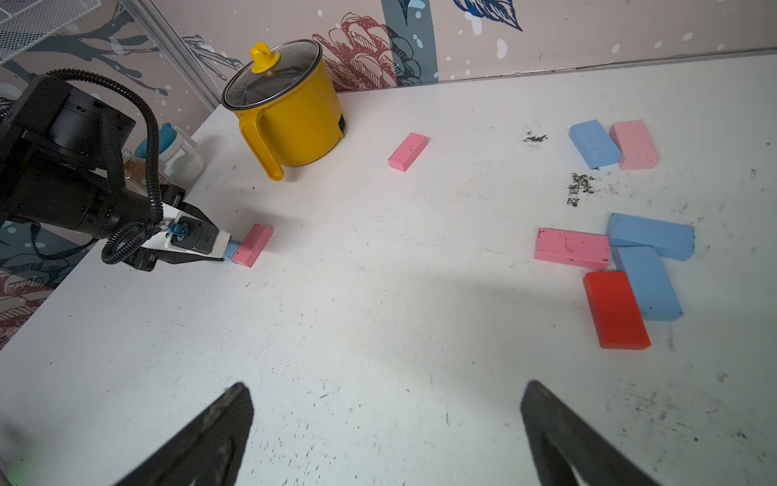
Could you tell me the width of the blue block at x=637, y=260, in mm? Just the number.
32

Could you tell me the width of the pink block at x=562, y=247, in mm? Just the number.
32

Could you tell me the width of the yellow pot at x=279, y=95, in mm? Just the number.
154

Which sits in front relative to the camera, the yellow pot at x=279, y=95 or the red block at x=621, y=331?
red block

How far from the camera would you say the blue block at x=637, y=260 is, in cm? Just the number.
24.6

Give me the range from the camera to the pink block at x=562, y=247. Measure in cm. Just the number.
27.0

